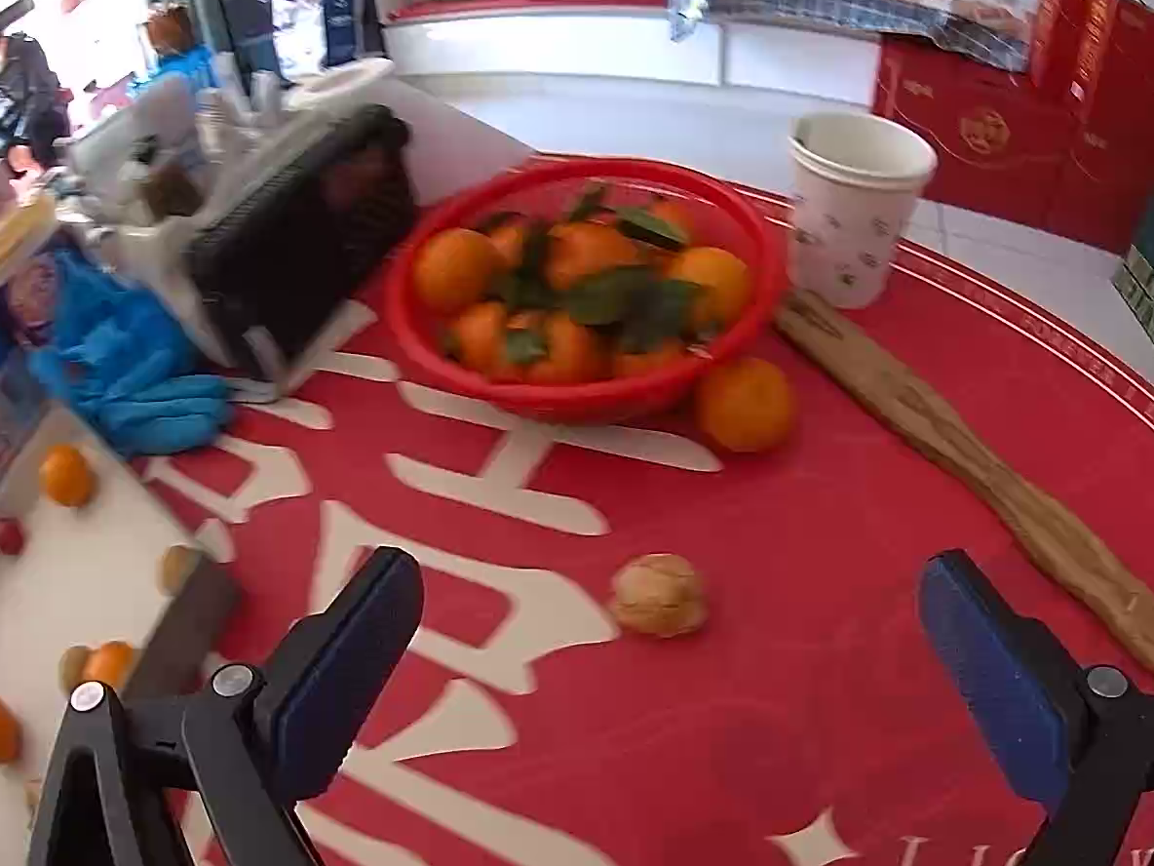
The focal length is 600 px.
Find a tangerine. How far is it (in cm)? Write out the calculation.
Position in the image: (747, 405)
Edge pixels: (695, 405), (795, 405)
Size in pixels = 795 - 695 = 100 px
Physical size ≈ 3.9 cm
Distance from the camera = focal length × physical size / size in pixels = 600 × 3.9 / 100 = 23.4 cm
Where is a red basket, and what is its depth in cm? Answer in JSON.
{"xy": [541, 189], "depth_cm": 30.5}
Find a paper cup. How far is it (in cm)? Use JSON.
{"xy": [860, 172], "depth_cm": 23.5}
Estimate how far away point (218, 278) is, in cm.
21.4
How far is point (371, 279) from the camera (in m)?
0.326
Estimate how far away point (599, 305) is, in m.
0.217
